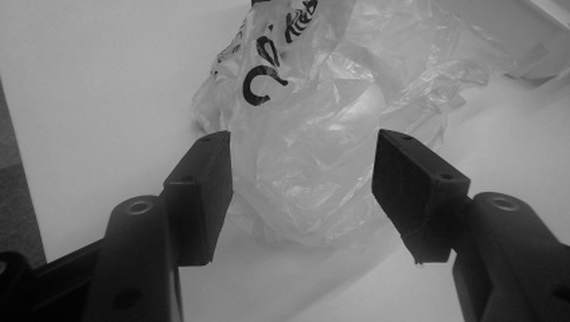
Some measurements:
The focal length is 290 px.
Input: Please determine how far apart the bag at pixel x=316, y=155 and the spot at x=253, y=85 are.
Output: 6.3 cm
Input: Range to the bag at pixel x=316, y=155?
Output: 19.7 cm
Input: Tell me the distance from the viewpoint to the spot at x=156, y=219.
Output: 7.0 cm
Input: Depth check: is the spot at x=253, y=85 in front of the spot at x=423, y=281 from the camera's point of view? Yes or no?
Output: yes
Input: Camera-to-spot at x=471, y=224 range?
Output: 7.0 cm
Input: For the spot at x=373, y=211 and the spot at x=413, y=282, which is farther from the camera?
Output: the spot at x=413, y=282
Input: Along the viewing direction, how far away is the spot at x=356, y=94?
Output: 21.5 cm
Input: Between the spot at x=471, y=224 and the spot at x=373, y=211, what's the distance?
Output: 11.5 cm
